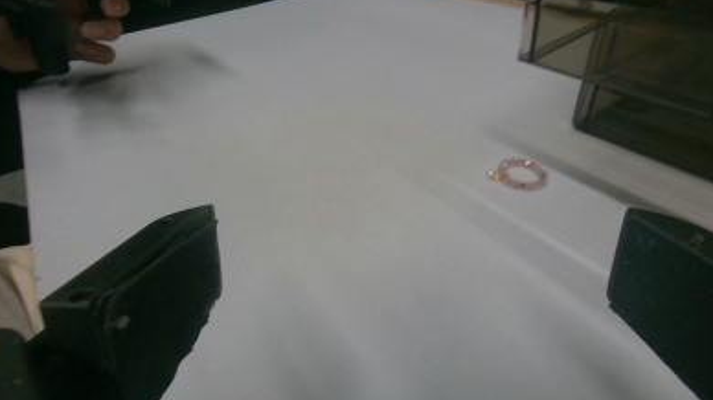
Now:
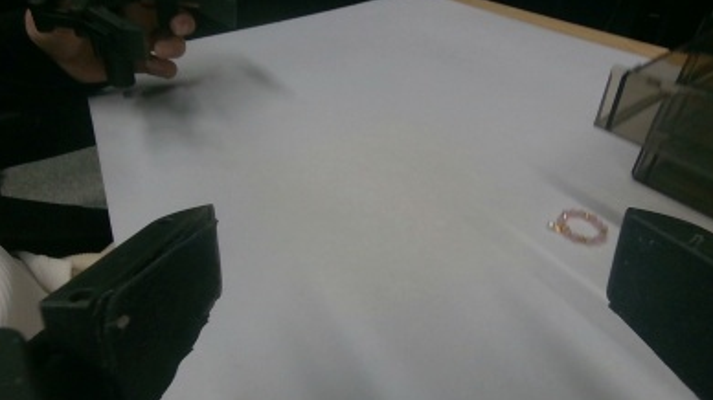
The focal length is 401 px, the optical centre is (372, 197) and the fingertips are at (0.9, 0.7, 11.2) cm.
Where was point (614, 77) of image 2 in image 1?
[530, 7]
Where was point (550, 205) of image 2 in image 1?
[489, 156]
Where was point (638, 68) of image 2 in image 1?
out of view
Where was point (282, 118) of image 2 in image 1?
[224, 97]
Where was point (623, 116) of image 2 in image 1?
[546, 50]
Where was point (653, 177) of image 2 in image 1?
[593, 124]
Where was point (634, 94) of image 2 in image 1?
[554, 30]
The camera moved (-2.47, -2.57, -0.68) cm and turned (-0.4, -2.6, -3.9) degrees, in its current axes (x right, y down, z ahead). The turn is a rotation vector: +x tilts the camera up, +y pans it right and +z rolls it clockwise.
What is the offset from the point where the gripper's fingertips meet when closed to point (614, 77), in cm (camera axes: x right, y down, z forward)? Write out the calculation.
Match in image 1: (530, 7)
Lens distortion: small
Without the rotation = (530, 7) rotated by (0.4, 2.6, 3.9) degrees = (565, 12)
Disparity in y = 12 - 77 = -65 px
Pixels from centre = 12 - 197 = -185 px
Depth = (focal length × move down - pixels from centre × move ahead) / disparity = (401 × (-2.57) - (-185) × (-0.68)) / (-65) = (-1030.57 - 125.8) / (-65) = -1156.37 / (-65) = 17.8 cm
Right of the camera ≈ 10.9 cm
Down from the camera ≈ -5.4 cm
Offset = (right, down, depth) - fingertips = (10.9, -5.4, 17.8) - (0.9, 0.7, 11.2) = (10.0, -6.1, 6.6) cm
Is that point where the fingertips would close? no
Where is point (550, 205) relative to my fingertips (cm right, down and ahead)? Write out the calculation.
Match in image 1: (489, 156)
Lens distortion: small
Without the rotation = (489, 156) rotated by (0.4, 2.6, 3.9) degrees = (512, 161)
Disparity in y = 161 - 205 = -44 px
Pixels from centre = 161 - 197 = -36 px
Depth = (focal length × move down - pixels from centre × move ahead) / disparity = (401 × (-2.57) - (-36) × (-0.68)) / (-44) = (-1030.57 - 24.48) / (-44) = -1055.05 / (-44) = 24.0 cm
Right of the camera = (x - centre x) × depth / focal length = (550 - 372) × 24.0 / 401 = 10.7 cm
Down from the camera = (y - centre y) × depth / focal length = (205 - 197) × 24.0 / 401 = 0.5 cm
Offset = (right, down, depth) - fingertips = (10.7, 0.5, 24.0) - (0.9, 0.7, 11.2) = (9.8, -0.2, 12.8) cm
Is that point where the fingertips would close? no
